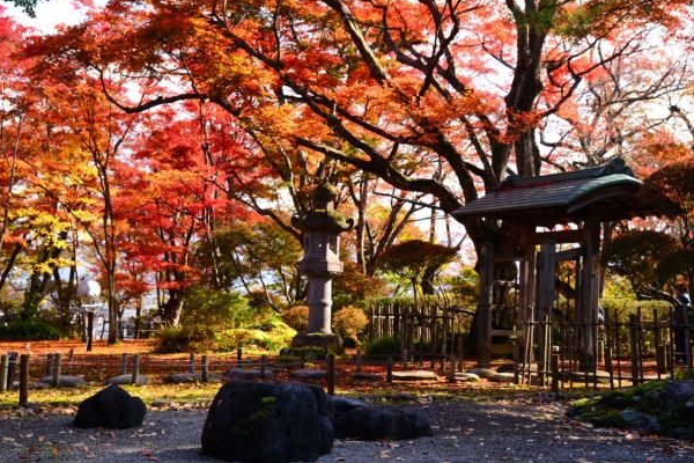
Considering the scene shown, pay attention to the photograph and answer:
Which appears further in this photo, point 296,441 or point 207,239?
point 207,239

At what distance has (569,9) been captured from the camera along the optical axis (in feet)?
44.5

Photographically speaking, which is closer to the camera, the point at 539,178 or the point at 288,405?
the point at 288,405

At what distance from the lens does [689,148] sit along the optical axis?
15.3 metres

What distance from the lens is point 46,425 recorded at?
7.28 meters

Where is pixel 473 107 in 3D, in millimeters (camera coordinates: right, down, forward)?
(2338, -2296, 13467)

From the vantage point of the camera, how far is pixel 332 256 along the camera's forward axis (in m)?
15.2

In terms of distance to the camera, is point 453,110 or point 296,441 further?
point 453,110

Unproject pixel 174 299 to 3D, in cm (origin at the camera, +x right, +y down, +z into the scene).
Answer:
(-572, 224, 2410)

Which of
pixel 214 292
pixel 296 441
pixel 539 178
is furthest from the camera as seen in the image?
pixel 214 292

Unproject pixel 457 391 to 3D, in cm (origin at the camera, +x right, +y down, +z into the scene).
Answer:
(159, 231, 1049)

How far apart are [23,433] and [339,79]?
457 inches

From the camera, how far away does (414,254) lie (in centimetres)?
1603

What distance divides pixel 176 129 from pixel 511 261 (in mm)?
10541

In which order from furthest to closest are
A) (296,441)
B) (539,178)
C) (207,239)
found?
(207,239)
(539,178)
(296,441)

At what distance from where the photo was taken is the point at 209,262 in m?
21.0

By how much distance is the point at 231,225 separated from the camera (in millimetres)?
21198

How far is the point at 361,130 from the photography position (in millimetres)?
18331

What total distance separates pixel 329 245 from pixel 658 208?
6609 millimetres

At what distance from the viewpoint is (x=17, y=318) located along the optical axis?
23.4 metres

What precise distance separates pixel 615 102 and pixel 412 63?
24.3ft

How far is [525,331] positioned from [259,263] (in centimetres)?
1092

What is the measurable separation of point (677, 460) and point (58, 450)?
202 inches
